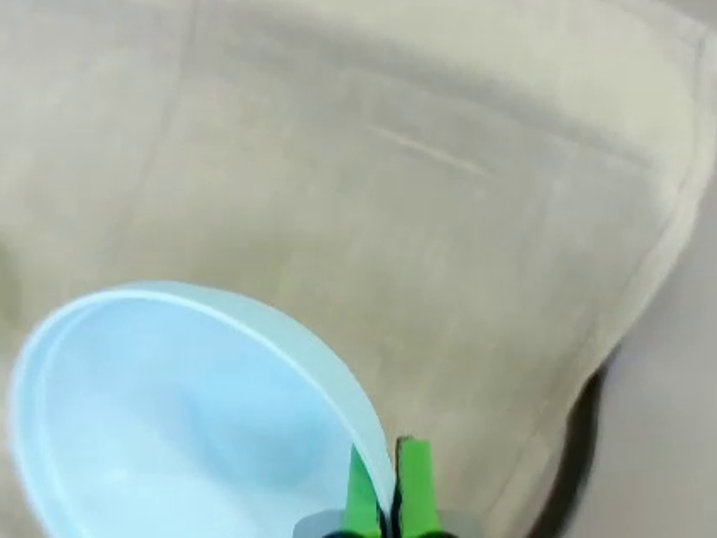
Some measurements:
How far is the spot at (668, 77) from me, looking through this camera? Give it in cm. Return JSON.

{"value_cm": 22.5}

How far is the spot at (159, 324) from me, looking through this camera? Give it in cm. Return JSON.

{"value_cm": 14.8}

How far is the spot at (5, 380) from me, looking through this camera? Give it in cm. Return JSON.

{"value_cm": 27.8}

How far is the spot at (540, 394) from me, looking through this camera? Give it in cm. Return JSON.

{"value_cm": 23.6}

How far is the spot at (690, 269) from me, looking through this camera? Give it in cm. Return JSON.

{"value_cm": 23.2}

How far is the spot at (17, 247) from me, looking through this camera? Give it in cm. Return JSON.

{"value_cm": 26.6}

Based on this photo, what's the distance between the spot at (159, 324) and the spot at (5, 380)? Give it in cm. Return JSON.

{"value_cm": 18.9}

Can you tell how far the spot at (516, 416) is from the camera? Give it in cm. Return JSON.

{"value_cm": 23.9}

